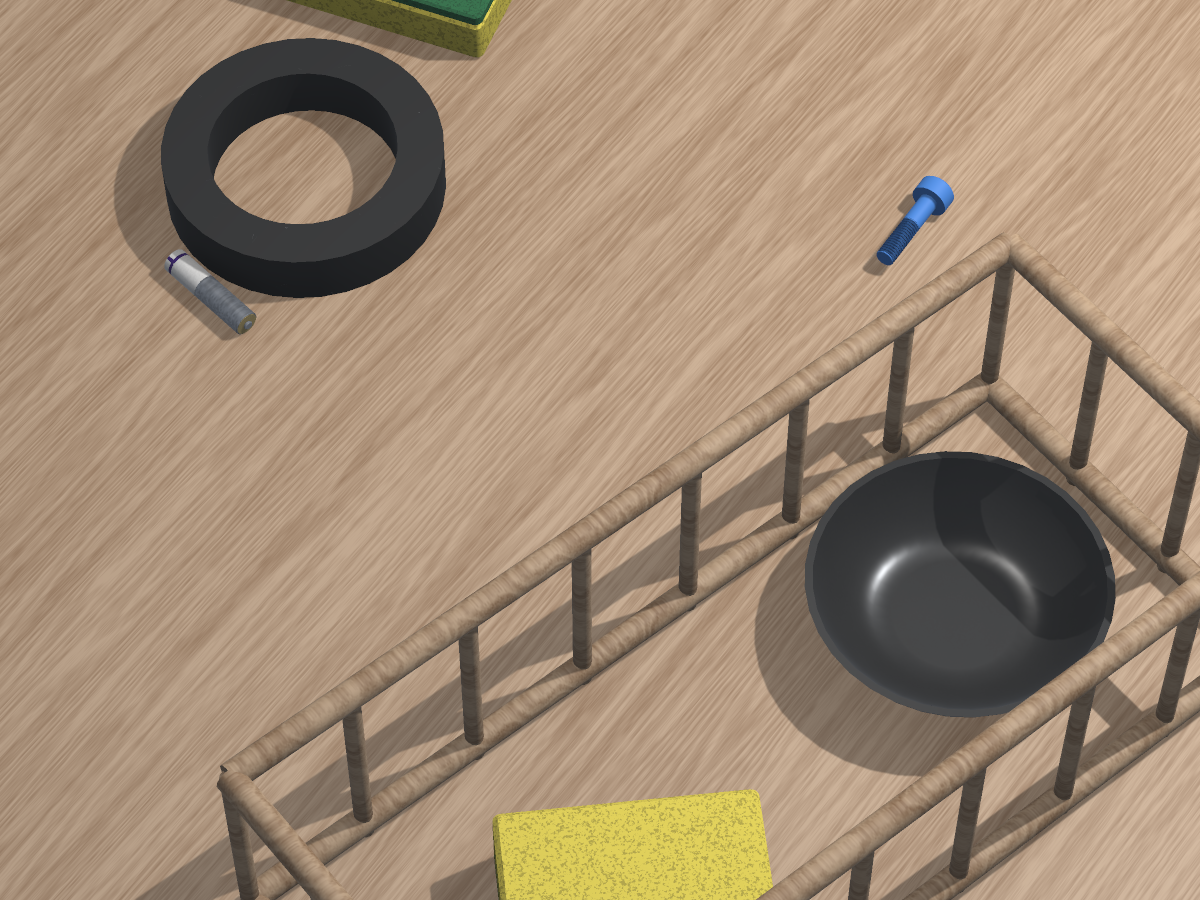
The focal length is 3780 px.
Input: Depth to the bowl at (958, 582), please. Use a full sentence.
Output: The estimated depth of the bowl at (958, 582) from the camera is 1.42 m.
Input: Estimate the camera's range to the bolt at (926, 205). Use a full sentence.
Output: Measured from the camera, the bolt at (926, 205) is 1.51 m away.
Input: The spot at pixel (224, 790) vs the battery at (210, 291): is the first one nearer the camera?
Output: Yes.
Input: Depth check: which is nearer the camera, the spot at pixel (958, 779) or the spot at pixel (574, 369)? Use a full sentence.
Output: In this photo, of the spot at pixel (958, 779) and the spot at pixel (574, 369), the one closer to the camera is the spot at pixel (958, 779).
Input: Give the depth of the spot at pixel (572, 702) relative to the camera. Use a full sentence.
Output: The range from the camera to the spot at pixel (572, 702) is 1.40 m.
